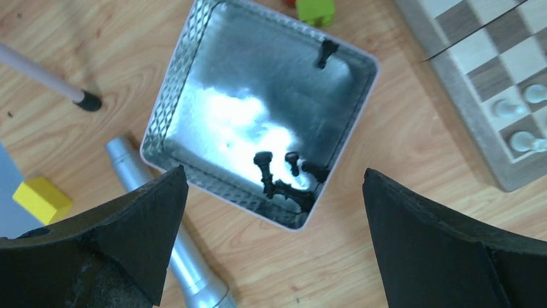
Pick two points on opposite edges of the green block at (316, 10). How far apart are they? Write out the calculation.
Real span ≈ 3.3 cm
Edge pixels: (297, 14), (335, 7)
Span in pixels = sqrt((335 - 297)^2 + (14 - 7)^2) = 39 px
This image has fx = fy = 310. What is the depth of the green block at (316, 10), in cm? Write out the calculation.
Depth = focal length * real span / span in pixels = 310 * 3.3 / 39 = 26.2 cm
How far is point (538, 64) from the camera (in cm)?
26.6
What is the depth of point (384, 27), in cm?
30.0
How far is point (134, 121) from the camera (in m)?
0.342
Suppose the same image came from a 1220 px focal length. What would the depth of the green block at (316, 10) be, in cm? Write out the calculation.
Depth = focal length * real span / span in pixels = 1220 * 3.3 / 39 = 103.2 cm
